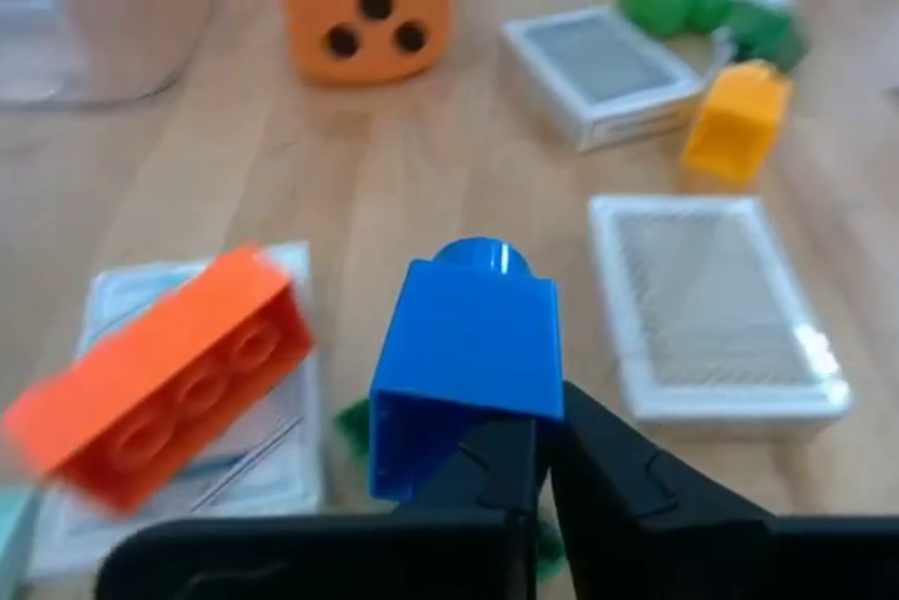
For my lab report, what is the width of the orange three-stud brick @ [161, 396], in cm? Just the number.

3.6

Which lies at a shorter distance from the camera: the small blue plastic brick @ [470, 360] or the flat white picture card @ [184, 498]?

small blue plastic brick

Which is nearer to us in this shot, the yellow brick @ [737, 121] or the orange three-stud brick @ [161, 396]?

orange three-stud brick

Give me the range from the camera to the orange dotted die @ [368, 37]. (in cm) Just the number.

25.4

